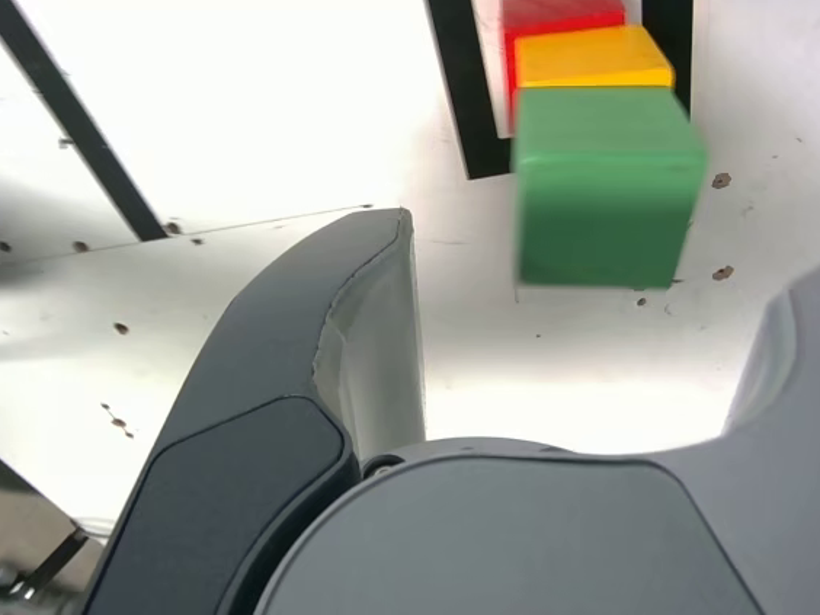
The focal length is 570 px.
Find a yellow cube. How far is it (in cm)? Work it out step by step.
Location: (615, 55)
Edges: (516, 55), (663, 55)
Apparent span = 663 − 516 = 147 px
Real span ≈ 4.2 cm
Distance = focal length × real span ÷ apparent span = 570 × 4.2 ÷ 147 = 16.3 cm
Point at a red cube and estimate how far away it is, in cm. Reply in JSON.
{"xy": [592, 5], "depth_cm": 19.1}
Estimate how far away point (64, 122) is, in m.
0.28
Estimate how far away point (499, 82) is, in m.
0.24
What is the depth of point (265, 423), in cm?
7.3
